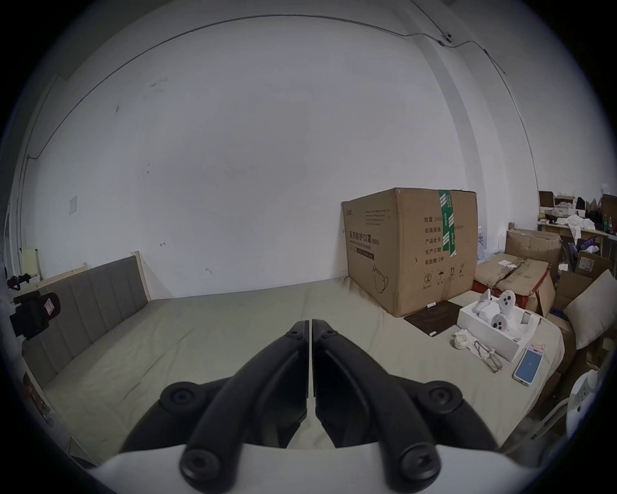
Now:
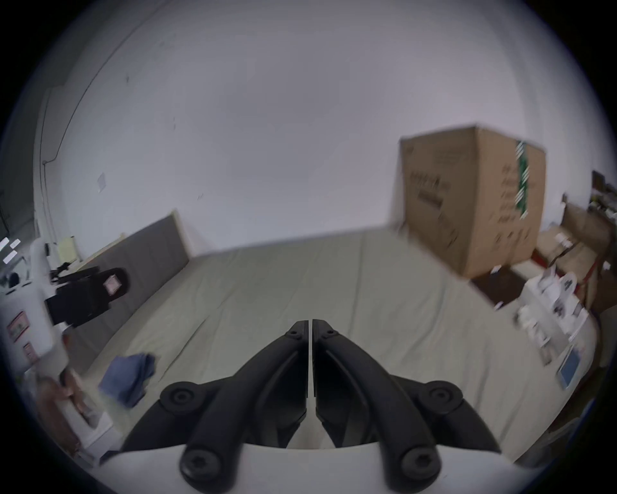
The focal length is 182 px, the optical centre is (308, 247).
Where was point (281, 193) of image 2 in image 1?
[236, 248]
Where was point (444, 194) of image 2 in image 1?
[375, 248]
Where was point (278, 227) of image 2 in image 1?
[232, 279]
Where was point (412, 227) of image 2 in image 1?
[353, 278]
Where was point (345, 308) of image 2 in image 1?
hidden
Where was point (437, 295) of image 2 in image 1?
[370, 333]
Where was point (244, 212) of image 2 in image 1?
[201, 263]
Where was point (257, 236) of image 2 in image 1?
[212, 287]
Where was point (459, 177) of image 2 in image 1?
[385, 232]
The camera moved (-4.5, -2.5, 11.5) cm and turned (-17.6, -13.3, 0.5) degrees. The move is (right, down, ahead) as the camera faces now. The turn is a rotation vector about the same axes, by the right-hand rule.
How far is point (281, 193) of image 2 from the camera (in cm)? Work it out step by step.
In image 1: (236, 248)
Lens distortion: small
With the camera's turn undone = (236, 248) rotated by (17.6, 13.3, -0.5) degrees = (279, 192)
Disparity in x = 279 - 281 = -2 px, too small to triangulate
Depth: about 102.1 cm
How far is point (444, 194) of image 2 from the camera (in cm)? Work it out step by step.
In image 1: (375, 248)
Lens distortion: too large to triangulate
Depth: about 55.1 cm
